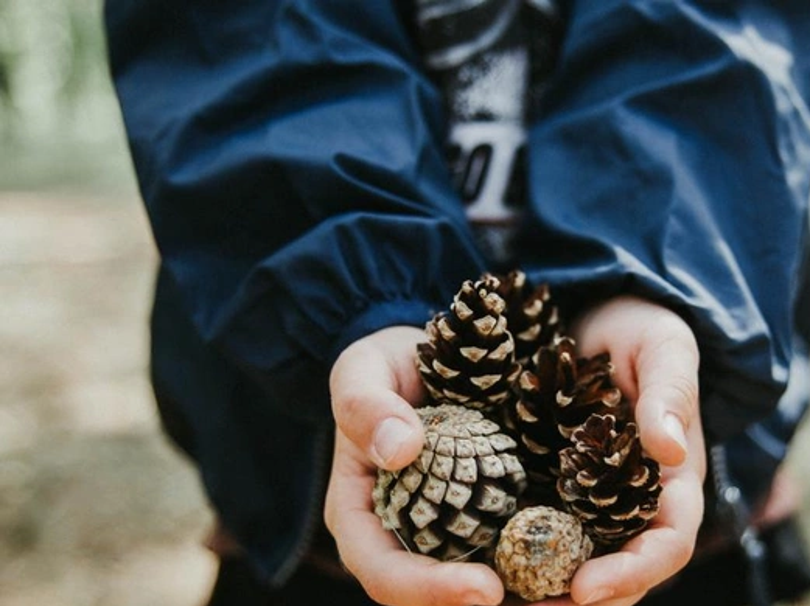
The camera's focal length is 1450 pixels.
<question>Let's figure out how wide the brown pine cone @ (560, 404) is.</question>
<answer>3.8 cm</answer>
